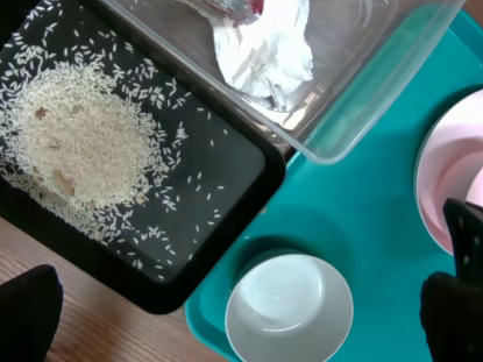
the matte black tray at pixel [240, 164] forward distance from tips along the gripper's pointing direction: 25.3 centimetres
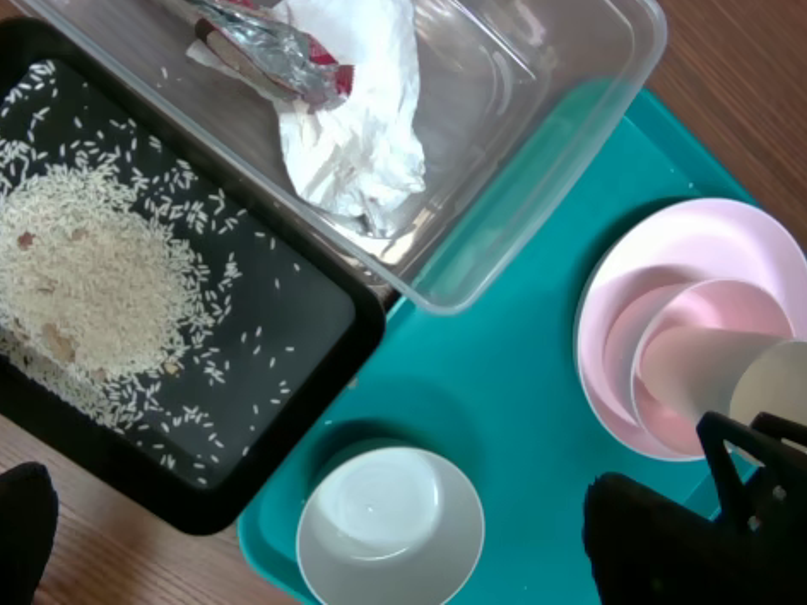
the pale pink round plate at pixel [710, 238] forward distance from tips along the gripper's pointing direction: 29.6 centimetres
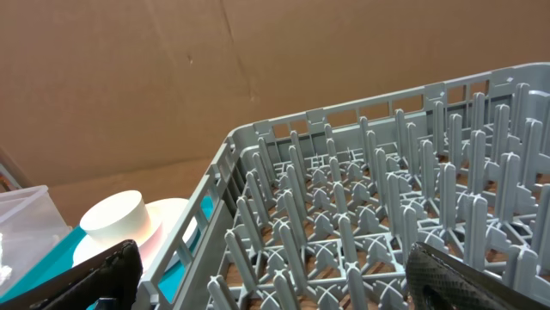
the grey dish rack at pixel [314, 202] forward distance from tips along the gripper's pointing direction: 25.3 centimetres
